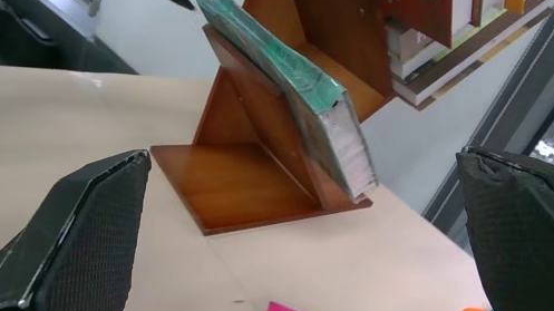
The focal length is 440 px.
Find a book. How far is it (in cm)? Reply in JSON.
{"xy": [320, 104], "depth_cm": 34.5}
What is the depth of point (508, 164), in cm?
8.4
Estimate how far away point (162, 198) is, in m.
0.487
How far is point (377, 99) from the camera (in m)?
0.526
